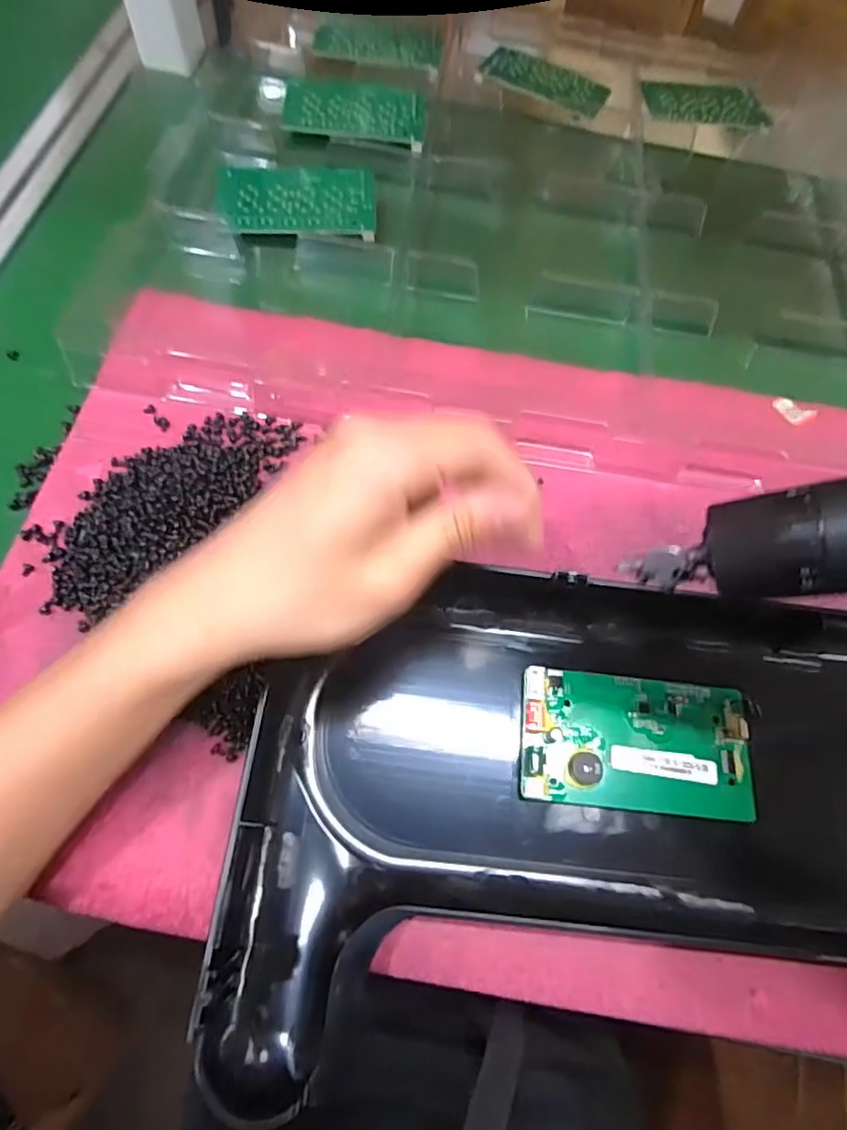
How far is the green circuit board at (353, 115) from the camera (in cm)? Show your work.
Opposite edges: (283, 102), (426, 122)
Actual size ≈ 10.9 cm
Size in pixels = √((426 − 283)² + (122 − 102)²) = 144 px
Focal length ≈ 590 px
Distance = focal length × actual size ÷ size in pixels = 590 × 10.9 ÷ 144 = 44.7 cm
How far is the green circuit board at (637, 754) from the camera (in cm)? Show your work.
Opposite edges: (520, 732), (750, 757)
Actual size ≈ 10.8 cm
Size in pixels = √((750 − 520)² + (757 − 732)²) = 231 px
Distance = focal length × actual size ÷ size in pixels = 590 × 10.8 ÷ 231 = 27.6 cm
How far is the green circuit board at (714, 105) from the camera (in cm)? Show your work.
Opposite edges: (642, 99), (767, 111)
Actual size ≈ 10.5 cm
Size in pixels = √((767 − 642)² + (111 − 99)²) = 126 px
Distance = focal length × actual size ÷ size in pixels = 590 × 10.5 ÷ 126 = 49.2 cm
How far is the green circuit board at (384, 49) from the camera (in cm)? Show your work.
Opposite edges: (312, 40), (441, 52)
Actual size ≈ 10.8 cm
Size in pixels = √((441 − 312)² + (52 − 40)²) = 130 px
Distance = focal length × actual size ÷ size in pixels = 590 × 10.8 ÷ 130 = 49.0 cm
